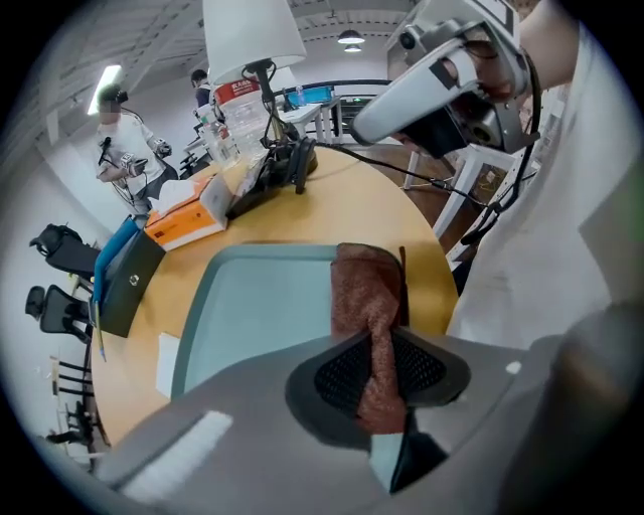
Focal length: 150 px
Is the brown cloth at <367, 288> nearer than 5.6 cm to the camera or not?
Nope.
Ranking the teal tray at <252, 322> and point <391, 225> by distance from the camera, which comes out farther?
Point <391, 225>.
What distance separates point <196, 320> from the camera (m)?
0.150 m.
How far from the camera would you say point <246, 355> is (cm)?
13.0 cm.
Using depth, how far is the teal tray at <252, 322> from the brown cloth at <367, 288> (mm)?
126 mm.
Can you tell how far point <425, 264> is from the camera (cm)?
15.9 cm.
